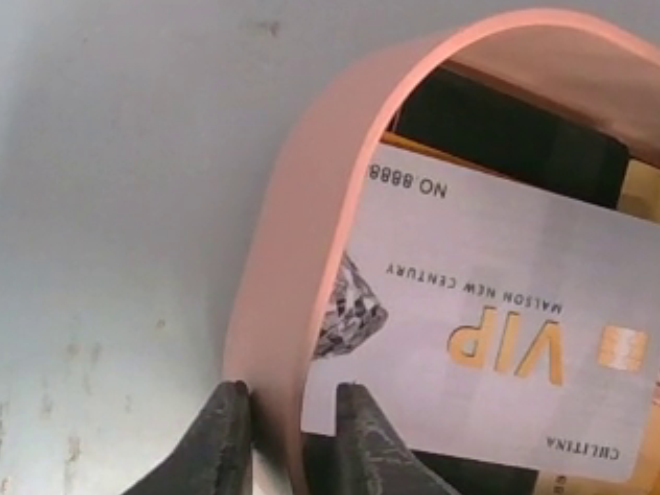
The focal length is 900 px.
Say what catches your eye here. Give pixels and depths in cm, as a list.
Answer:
- black card (502, 134): 17.7 cm
- pink tray (272, 270): 14.7 cm

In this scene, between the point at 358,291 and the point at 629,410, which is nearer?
the point at 358,291

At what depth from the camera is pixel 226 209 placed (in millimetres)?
169

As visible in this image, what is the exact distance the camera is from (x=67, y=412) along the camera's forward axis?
15.8cm

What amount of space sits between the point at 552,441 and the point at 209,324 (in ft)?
0.242

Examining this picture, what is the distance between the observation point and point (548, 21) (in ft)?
0.472

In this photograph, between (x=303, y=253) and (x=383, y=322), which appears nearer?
(x=303, y=253)

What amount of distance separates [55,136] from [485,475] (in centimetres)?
10.4

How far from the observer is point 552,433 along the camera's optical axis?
182 mm

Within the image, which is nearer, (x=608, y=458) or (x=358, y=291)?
(x=358, y=291)

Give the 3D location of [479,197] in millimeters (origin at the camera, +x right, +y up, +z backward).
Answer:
(28, 9, -171)

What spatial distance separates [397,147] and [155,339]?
5.7 centimetres

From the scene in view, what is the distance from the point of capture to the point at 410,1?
183mm

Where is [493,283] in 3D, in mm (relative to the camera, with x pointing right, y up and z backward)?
(31, -7, -173)

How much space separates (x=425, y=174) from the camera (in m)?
0.167

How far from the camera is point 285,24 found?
0.172 m

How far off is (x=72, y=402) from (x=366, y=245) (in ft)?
0.197

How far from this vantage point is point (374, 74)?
5.73 inches
